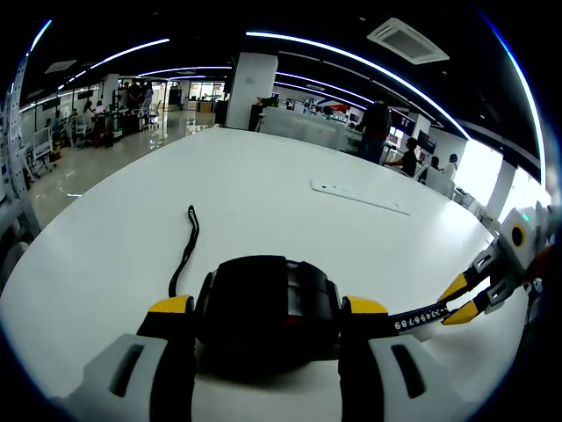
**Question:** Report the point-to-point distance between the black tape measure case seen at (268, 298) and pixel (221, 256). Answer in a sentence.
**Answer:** The direct distance between the black tape measure case seen at (268, 298) and pixel (221, 256) works out to 13 centimeters.

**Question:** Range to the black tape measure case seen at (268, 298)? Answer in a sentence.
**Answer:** The depth of the black tape measure case seen at (268, 298) is 7 centimeters.

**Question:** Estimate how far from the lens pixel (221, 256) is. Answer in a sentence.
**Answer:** Pixel (221, 256) has a depth from the camera of 19 centimeters.

